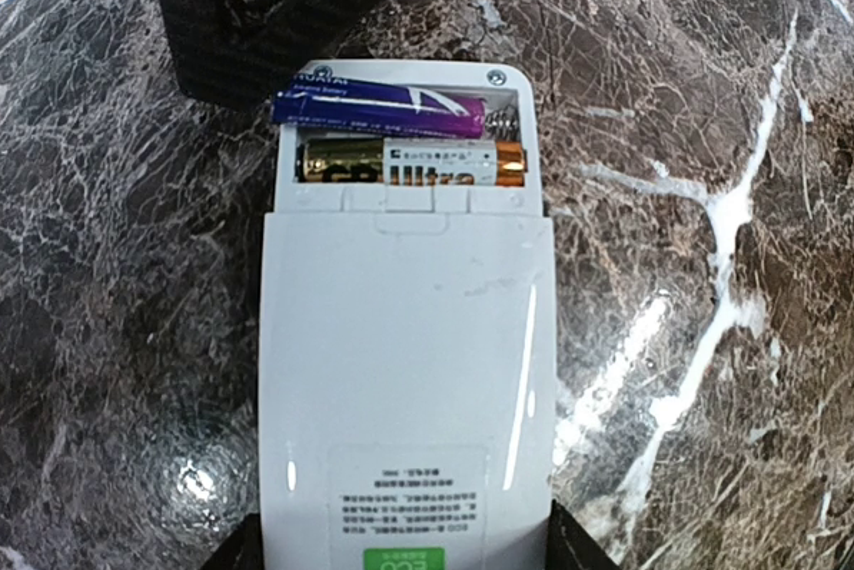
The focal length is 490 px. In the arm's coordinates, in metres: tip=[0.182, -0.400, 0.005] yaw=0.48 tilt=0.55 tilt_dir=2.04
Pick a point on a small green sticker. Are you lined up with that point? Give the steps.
Small green sticker: at (384, 563)
Spot straight below the gripper: (404, 535)
Offset right in the image ≈ -0.004 m
Offset up in the image ≈ 0.000 m
Image right, in the arm's axes = (cos(yaw), sin(yaw)) = (cos(0.48), sin(0.48)) = (0.887, 0.462)
Image up, in the arm's axes = (-sin(yaw), cos(yaw)) = (-0.462, 0.887)
Move = offset right × image right + offset up × image up = -0.004 × (0.887, 0.462) + 0.000 × (-0.462, 0.887) = (-0.004, -0.002) m
Goal = tip + move = (0.182, -0.400) + (-0.004, -0.002) = (0.178, -0.402) m
Length of the move = √((-0.004)² + (-0.002)²) = 0.004 m
Lined up (within 0.02 m)? 0.004 < 0.02, so yes
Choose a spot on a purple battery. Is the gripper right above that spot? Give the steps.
Purple battery: at (316, 100)
Spot straight below the gripper: (404, 535)
Offset right in the image ≈ -0.016 m
Offset up in the image ≈ 0.086 m
Image right, in the arm's axes = (cos(yaw), sin(yaw)) = (cos(0.48), sin(0.48)) = (0.887, 0.462)
Image up, in the arm's axes = (-sin(yaw), cos(yaw)) = (-0.462, 0.887)
Move = offset right × image right + offset up × image up = -0.016 × (0.887, 0.462) + 0.086 × (-0.462, 0.887) = (-0.054, 0.069) m
Goal = tip + move = (0.182, -0.400) + (-0.054, 0.069) = (0.128, -0.331) m
Length of the move = √((-0.054)² + 0.069²) = 0.088 m
Lined up (within 0.02 m)? 0.088 ≥ 0.02, so no
